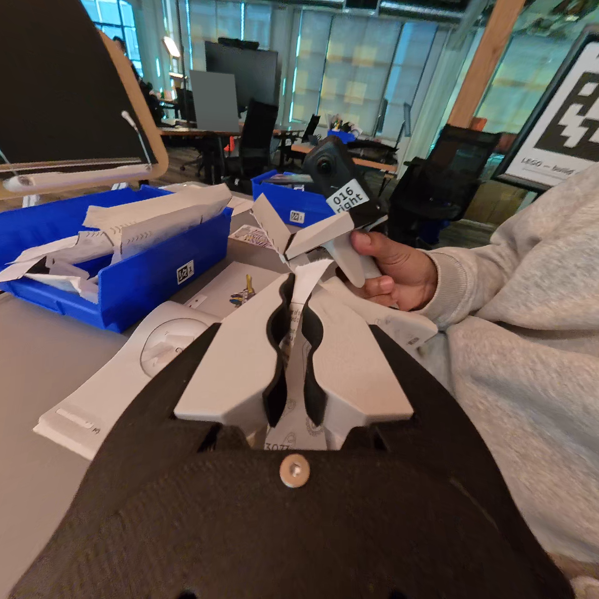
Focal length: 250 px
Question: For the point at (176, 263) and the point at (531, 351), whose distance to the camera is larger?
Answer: the point at (176, 263)

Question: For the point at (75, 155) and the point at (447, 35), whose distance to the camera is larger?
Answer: the point at (447, 35)

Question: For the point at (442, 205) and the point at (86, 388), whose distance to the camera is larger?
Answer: the point at (442, 205)

